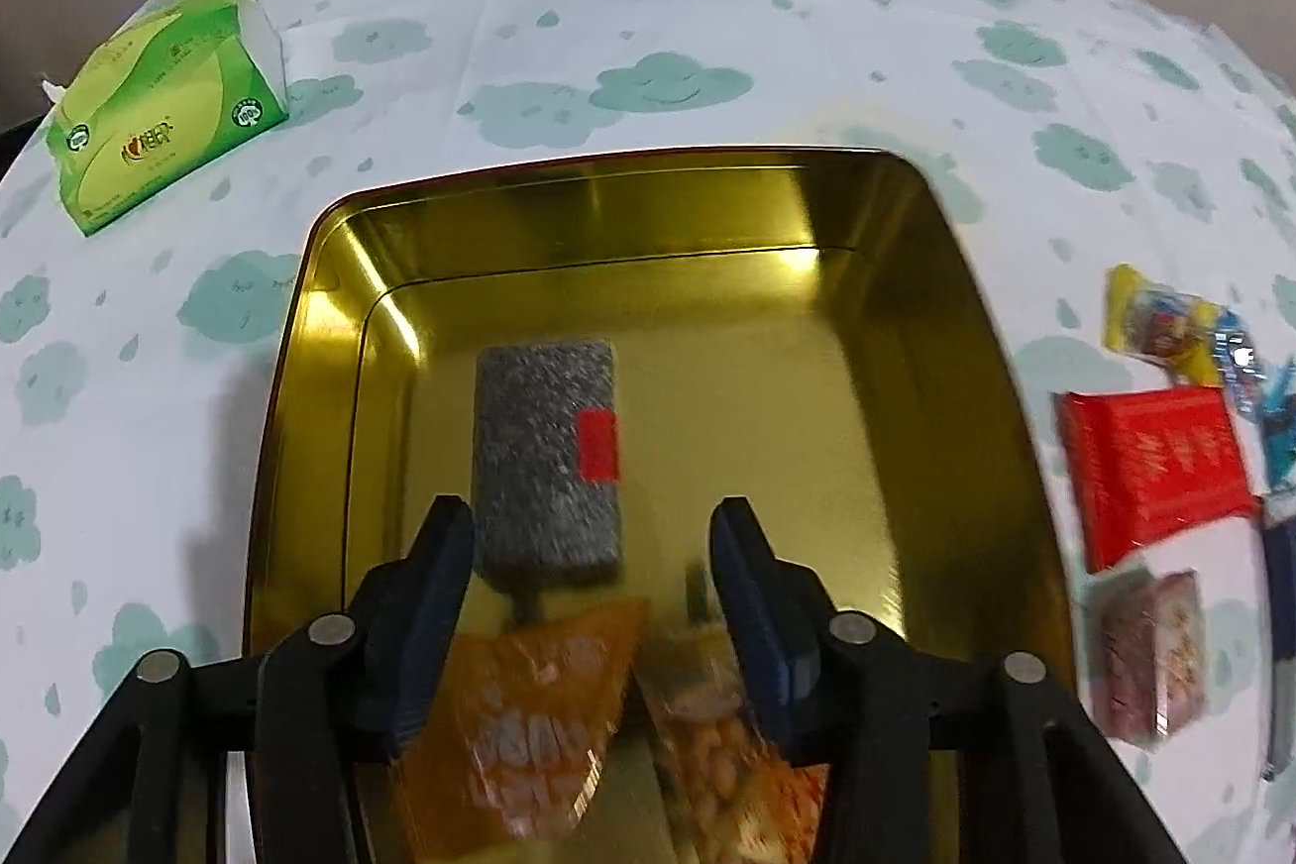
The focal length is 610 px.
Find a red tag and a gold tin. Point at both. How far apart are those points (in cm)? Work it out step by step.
Red tag: at (599, 446), depth ≈ 14.4 cm
Gold tin: at (973, 318), depth ≈ 13.2 cm
Difference across the image ≈ 9.9 cm
Depth difference = 14.4 − 13.2 = 1.2 cm
Total distance = √(difference across the image² + depth difference²) = √(9.9² + 1.2²) = 10.0 cm
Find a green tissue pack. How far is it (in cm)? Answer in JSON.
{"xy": [165, 120], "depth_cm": 22.0}
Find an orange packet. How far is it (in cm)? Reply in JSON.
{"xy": [532, 724], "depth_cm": 10.9}
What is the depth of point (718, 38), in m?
0.261
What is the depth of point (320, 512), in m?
0.146
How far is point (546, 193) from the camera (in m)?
0.167
